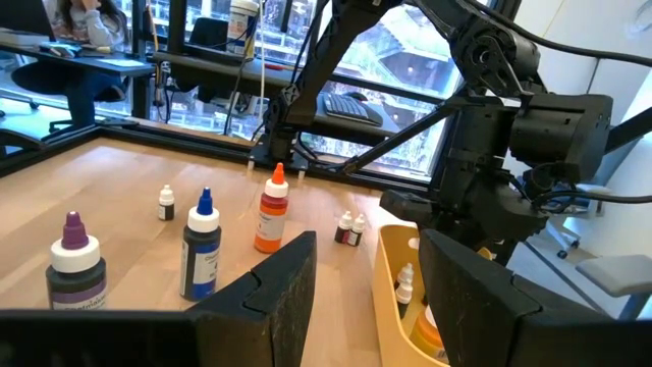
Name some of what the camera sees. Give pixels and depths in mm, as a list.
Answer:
- blue-capped bottle (202, 250): 312 mm
- small white-capped bottle (165, 202): 450 mm
- orange bottle (272, 213): 415 mm
- purple-capped bottle (76, 269): 229 mm

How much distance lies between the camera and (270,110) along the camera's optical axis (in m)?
0.705

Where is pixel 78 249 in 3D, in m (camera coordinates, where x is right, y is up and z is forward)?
(-0.175, -0.044, 0.229)

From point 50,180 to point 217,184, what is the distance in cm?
24.0

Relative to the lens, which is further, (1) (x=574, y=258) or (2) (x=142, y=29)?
(2) (x=142, y=29)

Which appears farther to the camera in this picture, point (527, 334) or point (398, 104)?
point (398, 104)

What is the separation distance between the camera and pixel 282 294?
0.065m

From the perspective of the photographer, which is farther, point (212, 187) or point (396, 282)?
point (212, 187)

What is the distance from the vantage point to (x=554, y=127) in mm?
306

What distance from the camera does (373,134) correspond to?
3.383 ft

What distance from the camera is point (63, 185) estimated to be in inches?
18.90

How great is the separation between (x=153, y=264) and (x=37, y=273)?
102mm

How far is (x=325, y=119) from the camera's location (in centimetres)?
102.8

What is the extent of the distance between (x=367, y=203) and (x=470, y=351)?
1.981 feet

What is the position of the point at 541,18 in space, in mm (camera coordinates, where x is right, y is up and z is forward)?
(1809, 1430, 2778)

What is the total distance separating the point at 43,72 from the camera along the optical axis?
2.023 m

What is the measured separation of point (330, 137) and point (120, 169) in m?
0.612

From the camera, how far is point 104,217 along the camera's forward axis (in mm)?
430
